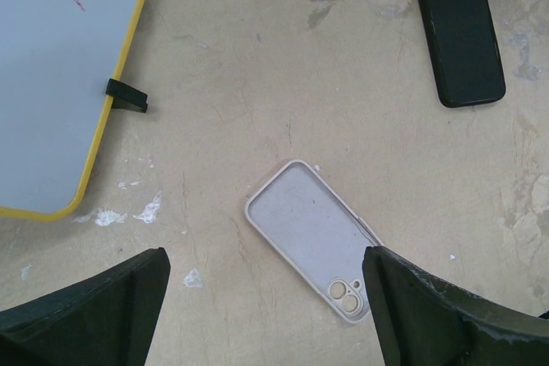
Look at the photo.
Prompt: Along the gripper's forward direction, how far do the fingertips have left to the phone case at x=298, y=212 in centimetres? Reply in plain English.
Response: Close to 12.5 centimetres.

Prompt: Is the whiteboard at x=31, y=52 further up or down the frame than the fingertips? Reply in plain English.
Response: The whiteboard at x=31, y=52 is further up in the frame.

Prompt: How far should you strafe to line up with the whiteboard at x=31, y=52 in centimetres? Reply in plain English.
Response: Roughly 15.9 centimetres left.

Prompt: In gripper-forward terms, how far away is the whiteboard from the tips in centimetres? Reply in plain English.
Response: 14.1 centimetres.

